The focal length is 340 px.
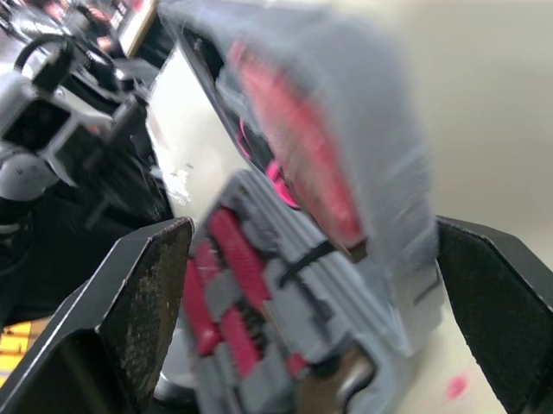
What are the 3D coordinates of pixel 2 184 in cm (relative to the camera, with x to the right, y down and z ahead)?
(-21.1, -1.8, 25.5)

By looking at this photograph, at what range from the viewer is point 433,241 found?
0.09m

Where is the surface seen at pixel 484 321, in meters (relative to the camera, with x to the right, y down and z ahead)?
(0.045, 0.025, 0.072)

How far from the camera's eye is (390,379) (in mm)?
133

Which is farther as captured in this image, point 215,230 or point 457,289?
point 215,230

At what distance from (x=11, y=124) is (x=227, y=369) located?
0.22 metres

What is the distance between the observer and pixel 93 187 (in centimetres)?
27.2

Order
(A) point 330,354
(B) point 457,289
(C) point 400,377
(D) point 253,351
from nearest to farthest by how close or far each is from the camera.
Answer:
(B) point 457,289, (C) point 400,377, (A) point 330,354, (D) point 253,351

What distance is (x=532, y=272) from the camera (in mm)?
62

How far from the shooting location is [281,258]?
210mm

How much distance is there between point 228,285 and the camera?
237 millimetres

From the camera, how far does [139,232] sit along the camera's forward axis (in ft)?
0.26

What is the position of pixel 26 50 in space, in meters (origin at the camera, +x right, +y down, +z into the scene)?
(-0.185, -0.117, 0.246)

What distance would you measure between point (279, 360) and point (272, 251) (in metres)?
0.07

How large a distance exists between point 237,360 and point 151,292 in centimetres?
15.8

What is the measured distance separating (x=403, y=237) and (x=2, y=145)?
0.28 meters

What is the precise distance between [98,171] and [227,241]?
12.0 centimetres

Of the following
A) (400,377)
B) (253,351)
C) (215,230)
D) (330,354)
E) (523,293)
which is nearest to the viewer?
(523,293)

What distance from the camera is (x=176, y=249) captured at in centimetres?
8.6

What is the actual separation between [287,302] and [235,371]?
0.188 ft

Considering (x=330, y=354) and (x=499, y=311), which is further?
(x=330, y=354)

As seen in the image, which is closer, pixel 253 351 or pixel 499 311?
pixel 499 311

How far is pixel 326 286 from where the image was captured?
0.17m
